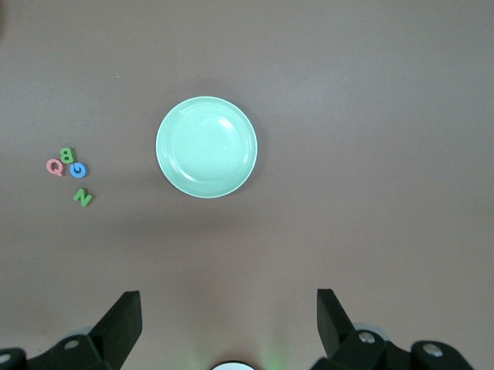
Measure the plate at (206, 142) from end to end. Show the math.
Physical size ≈ 19.8 cm
Opposite edges: (206, 96), (206, 197)
Apparent size = 197 - 96 = 101 px
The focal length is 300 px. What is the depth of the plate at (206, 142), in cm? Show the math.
Depth = focal length × physical size / apparent size = 300 × 19.8 / 101 = 58.8 cm
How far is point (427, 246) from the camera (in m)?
0.64
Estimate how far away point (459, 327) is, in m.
0.68
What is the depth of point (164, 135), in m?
0.59
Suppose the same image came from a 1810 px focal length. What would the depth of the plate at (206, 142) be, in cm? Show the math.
Depth = focal length × physical size / apparent size = 1810 × 19.8 / 101 = 354.8 cm
